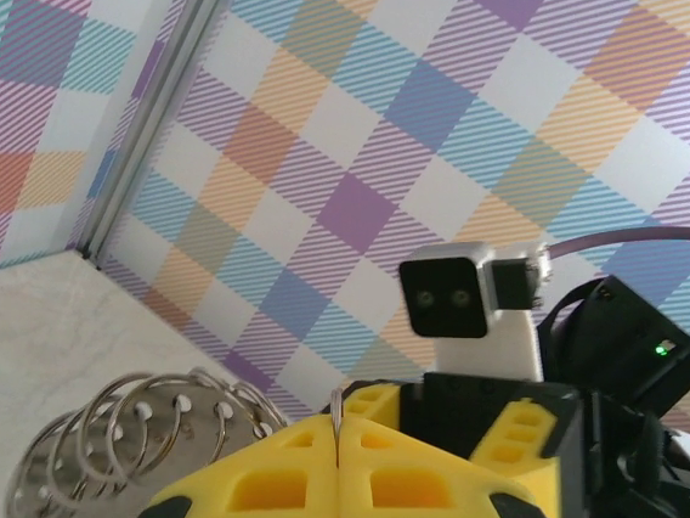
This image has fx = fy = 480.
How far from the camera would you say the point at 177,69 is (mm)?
680 millimeters
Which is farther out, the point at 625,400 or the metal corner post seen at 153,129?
The metal corner post seen at 153,129
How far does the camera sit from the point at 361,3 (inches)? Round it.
25 inches
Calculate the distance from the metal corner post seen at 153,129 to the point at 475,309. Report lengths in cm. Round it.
64 centimeters
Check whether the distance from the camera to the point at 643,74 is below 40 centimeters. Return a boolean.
False
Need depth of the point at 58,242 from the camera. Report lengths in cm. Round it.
73 centimeters
